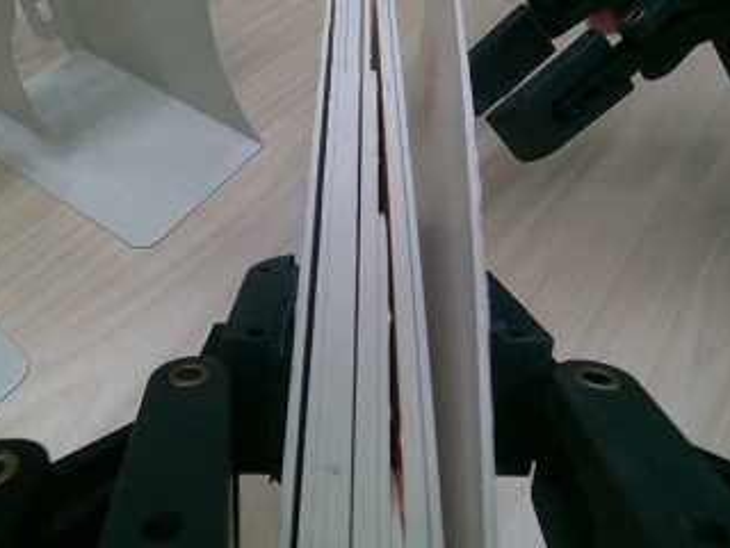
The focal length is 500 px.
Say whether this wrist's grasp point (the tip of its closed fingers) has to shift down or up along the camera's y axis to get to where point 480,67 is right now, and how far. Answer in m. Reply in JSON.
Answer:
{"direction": "up", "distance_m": 0.094}

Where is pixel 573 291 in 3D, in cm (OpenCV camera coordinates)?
(9.1, 0.8, 22.6)

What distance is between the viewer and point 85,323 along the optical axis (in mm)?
186

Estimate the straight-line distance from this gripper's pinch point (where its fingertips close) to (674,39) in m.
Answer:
0.123

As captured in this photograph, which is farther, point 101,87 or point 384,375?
point 101,87

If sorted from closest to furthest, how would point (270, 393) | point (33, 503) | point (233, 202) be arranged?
point (33, 503)
point (270, 393)
point (233, 202)

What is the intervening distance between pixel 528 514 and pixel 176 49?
250 mm

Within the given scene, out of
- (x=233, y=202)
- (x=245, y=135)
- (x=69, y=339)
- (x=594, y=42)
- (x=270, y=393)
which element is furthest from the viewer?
(x=245, y=135)

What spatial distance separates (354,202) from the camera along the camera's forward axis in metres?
0.085

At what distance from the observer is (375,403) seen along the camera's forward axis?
2.67 inches

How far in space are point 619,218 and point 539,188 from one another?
0.132 ft

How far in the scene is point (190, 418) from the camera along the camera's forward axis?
0.062 meters

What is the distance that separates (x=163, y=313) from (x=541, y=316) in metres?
0.157

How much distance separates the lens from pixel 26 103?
198mm

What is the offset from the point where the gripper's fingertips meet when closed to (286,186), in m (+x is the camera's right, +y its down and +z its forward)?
(-0.039, -0.050, 0.124)

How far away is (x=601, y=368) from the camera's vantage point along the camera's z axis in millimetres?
78

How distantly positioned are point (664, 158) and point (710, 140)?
0.121ft

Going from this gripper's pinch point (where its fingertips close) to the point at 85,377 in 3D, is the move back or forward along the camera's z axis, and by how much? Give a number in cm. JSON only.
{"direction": "forward", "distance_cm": 6.1}

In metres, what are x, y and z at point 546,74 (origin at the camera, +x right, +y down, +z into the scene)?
(0.058, -0.064, 0.163)

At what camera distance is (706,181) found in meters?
0.277

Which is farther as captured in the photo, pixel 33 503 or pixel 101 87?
pixel 101 87

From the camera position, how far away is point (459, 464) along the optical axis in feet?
0.225

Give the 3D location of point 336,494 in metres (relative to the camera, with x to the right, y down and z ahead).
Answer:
(-0.004, 0.027, 0.061)

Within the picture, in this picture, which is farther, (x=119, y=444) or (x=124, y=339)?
(x=124, y=339)

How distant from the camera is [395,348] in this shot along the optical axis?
73mm

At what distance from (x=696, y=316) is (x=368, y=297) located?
208 mm
